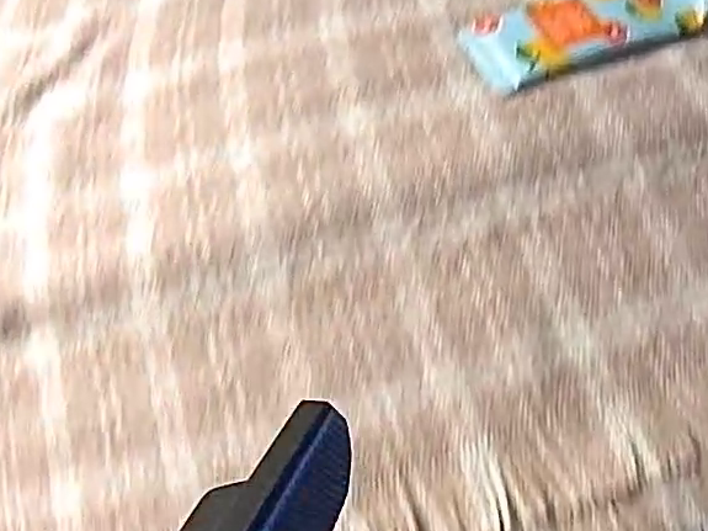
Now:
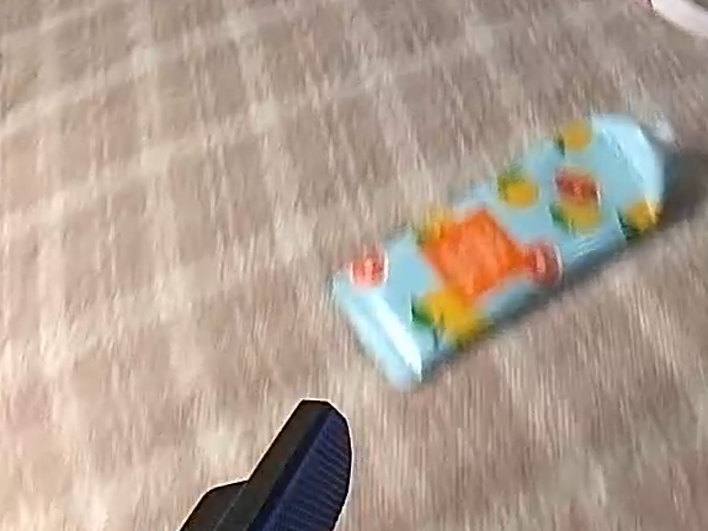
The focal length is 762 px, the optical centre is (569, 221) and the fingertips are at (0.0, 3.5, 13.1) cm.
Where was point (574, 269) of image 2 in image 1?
[638, 41]
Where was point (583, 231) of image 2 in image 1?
[647, 19]
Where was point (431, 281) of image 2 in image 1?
[533, 34]
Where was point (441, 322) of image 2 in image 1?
[537, 57]
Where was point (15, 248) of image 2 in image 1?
out of view
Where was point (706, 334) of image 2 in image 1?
out of view
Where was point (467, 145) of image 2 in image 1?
out of view
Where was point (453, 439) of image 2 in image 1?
[535, 129]
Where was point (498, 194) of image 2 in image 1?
out of view
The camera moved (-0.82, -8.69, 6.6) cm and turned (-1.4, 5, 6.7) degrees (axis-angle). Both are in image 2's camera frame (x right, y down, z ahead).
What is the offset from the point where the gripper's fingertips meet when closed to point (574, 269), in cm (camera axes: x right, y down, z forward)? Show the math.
Same point in image 1: (638, 41)
Lens distortion: small
Corrected for the turn = (638, 41) rotated by (1.4, -5, -6.7) degrees = (549, 19)
Disparity in y = 19 - 269 = -250 px
Pixels from centre = 19 - 221 = -202 px
Depth = (focal length * move down - pixels from centre * move ahead) / disparity = (762 * (-8.69) - (-202) * 6.6) / (-250) = (-6621.78 - (-1333.2)) / (-250) = -5288.58 / (-250) = 21.2 cm
Right of the camera = (x - centre x) * depth / focal length = (574 - 569) * 21.2 / 762 = 0.1 cm
Down from the camera = (y - centre y) * depth / focal length = (269 - 221) * 21.2 / 762 = 1.3 cm
From the fingertips = (right, down, depth) - fingertips = (0.1, 1.3, 21.2) - (0.0, 3.5, 13.1) = (0.1, -2.2, 8.1) cm
Between the fingers? no
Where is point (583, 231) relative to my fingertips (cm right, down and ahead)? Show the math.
Same point in image 1: (647, 19)
Lens distortion: small
Corrected for the turn = (647, 19) rotated by (1.4, -5, -6.7) degrees = (555, -4)
Disparity in y = -4 - 231 = -235 px
Pixels from centre = -4 - 221 = -225 px
Depth = (focal length * move down - pixels from centre * move ahead) / disparity = (762 * (-8.69) - (-225) * 6.6) / (-235) = (-6621.78 - (-1485)) / (-235) = -5136.78 / (-235) = 21.9 cm
Right of the camera = (x - centre x) * depth / focal length = (583 - 569) * 21.9 / 762 = 0.4 cm
Down from the camera = (y - centre y) * depth / focal length = (231 - 221) * 21.9 / 762 = 0.3 cm
From the fingertips = (right, down, depth) - fingertips = (0.4, 0.3, 21.9) - (0.0, 3.5, 13.1) = (0.4, -3.2, 8.8) cm
Between the fingers? no
